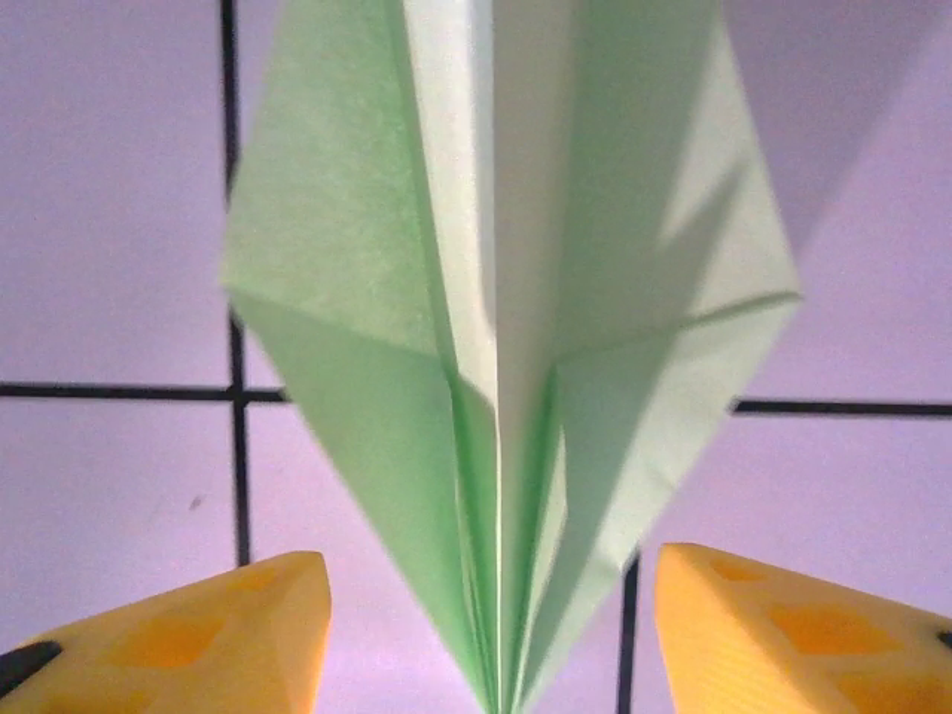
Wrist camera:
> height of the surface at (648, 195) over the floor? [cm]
0
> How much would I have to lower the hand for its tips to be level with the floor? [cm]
5
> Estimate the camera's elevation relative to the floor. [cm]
14
